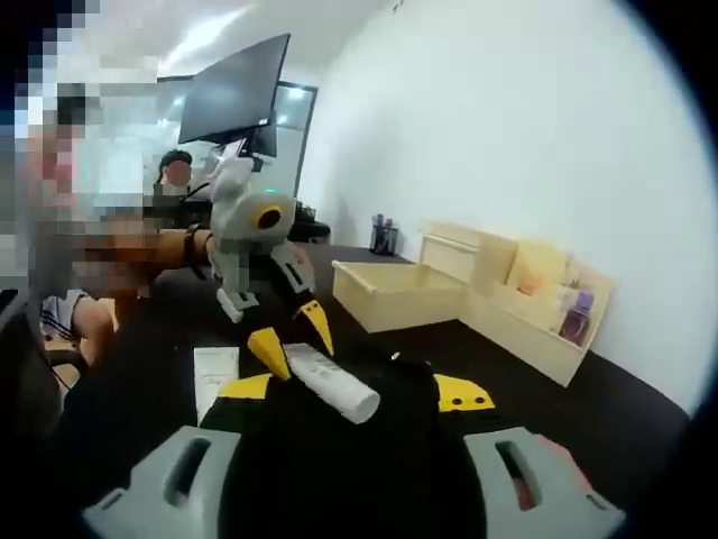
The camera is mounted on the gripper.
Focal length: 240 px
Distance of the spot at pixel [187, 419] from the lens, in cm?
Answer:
10.4 centimetres
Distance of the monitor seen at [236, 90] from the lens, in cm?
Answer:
55.9 centimetres
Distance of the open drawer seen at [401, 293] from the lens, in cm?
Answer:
28.6 centimetres
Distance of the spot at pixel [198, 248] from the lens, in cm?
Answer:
24.6 centimetres
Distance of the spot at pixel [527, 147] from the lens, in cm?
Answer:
39.0 centimetres
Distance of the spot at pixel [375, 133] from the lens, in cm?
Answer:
102.9 centimetres
